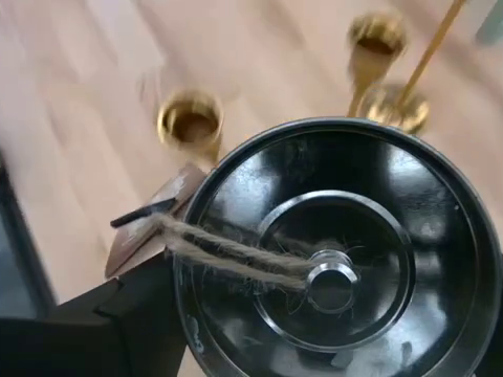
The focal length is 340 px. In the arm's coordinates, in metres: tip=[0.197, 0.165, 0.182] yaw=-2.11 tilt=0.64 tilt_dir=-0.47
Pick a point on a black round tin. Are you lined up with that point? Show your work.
Black round tin: pixel (339, 257)
Going straight down, the gripper lands at: (316, 250)
Error right in the image ≈ 0.004 m
Error up in the image ≈ -0.005 m
Image right, in the arm's axes = (cos(yaw), sin(yaw)) = (cos(-2.11), sin(-2.11)) = (-0.513, -0.858)
Image up, in the arm's axes = (-sin(yaw), cos(yaw)) = (0.858, -0.513)
Move = error right * image right + error up * image up = 0.004 * (-0.513, -0.858) + (-0.005) * (0.858, -0.513) = (-0.006, -0.001) m
New position = tip + move = (0.197, 0.165) + (-0.006, -0.001) = (0.191, 0.164) m
Distance to move = sqrt((-0.006)^2 + (-0.001)^2) = 0.006 m
Lined up (within 0.02 m)? 0.006 < 0.02, so yes
